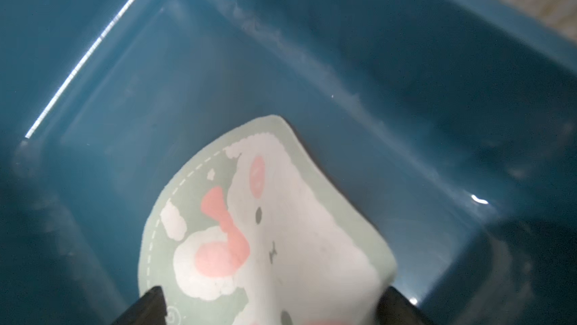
1. What is the Euclidean distance from the gripper fingertips to the pale bunny coaster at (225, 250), in cm?
Around 4.7 cm, I'd say.
